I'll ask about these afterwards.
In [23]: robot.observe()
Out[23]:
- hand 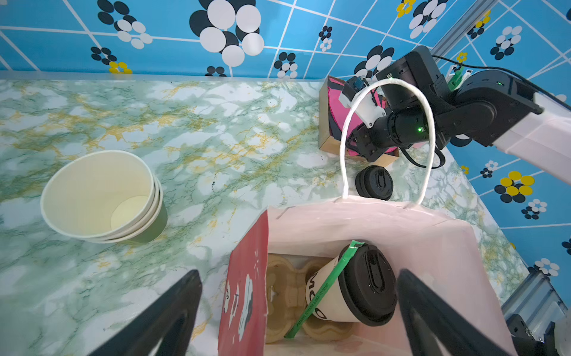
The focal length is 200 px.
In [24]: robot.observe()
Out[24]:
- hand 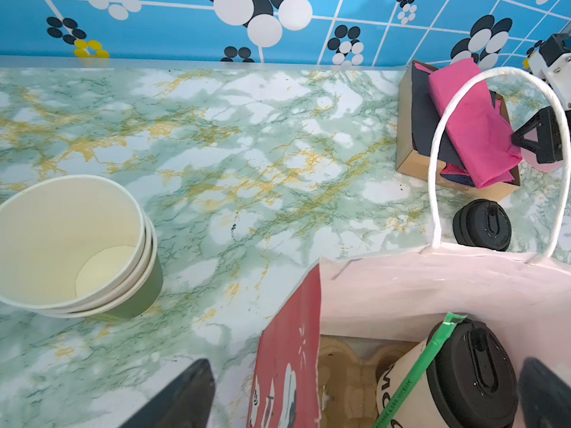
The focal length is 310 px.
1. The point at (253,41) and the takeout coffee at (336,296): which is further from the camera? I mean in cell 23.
point at (253,41)
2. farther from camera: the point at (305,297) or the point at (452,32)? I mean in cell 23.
point at (452,32)
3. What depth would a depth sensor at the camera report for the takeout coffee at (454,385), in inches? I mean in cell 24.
8.5
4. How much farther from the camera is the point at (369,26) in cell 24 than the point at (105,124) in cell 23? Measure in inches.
6.6
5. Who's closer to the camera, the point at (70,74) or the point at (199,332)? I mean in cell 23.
point at (199,332)
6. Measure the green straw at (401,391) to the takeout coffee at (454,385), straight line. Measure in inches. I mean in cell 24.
1.7
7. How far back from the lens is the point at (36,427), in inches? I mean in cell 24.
13.2
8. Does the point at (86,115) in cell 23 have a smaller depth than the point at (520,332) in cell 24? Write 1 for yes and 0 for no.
0
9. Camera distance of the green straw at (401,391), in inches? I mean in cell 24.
9.6
